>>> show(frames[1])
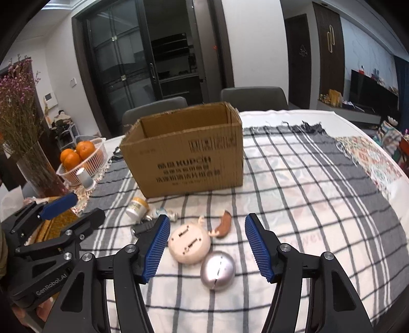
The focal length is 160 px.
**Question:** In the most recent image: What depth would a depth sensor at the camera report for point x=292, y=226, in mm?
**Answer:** 250 mm

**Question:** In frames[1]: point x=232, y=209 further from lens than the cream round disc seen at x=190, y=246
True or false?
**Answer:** true

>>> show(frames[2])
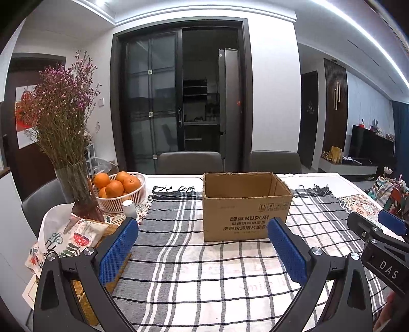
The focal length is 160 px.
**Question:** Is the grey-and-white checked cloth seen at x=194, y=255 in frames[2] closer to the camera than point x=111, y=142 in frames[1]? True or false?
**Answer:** true

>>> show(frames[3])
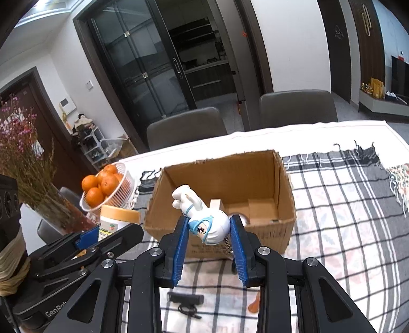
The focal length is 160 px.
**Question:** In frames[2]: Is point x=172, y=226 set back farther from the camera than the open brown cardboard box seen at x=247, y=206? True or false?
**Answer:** true

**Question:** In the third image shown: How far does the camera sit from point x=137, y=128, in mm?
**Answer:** 1790 mm

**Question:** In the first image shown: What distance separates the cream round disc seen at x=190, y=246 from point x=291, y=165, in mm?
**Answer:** 320 mm

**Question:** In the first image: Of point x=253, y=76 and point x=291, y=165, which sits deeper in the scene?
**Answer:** point x=253, y=76

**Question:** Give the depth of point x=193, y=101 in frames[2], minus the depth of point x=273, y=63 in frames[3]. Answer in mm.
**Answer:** 2423 mm

